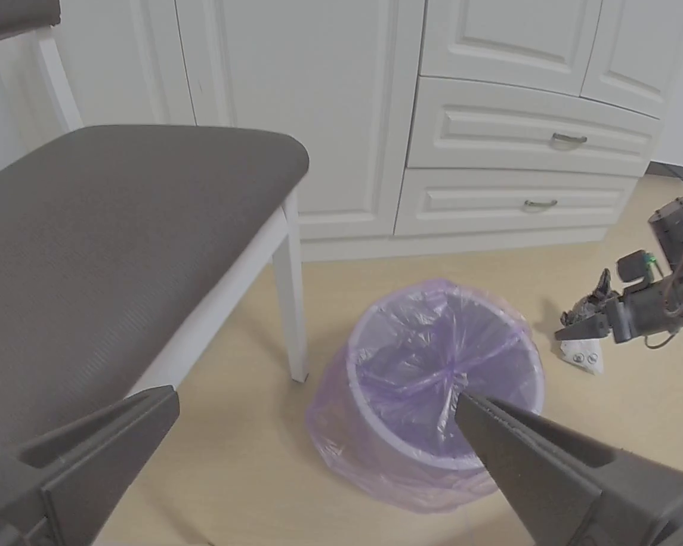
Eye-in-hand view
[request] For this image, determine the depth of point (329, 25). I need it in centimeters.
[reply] About 39.6 centimeters
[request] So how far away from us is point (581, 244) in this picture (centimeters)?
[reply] About 88.2 centimeters
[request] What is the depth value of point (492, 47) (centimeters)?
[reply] About 44.5 centimeters
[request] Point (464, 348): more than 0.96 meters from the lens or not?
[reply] No
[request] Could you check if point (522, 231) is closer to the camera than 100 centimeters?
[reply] Yes
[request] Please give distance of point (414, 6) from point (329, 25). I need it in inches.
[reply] About 5.6 inches
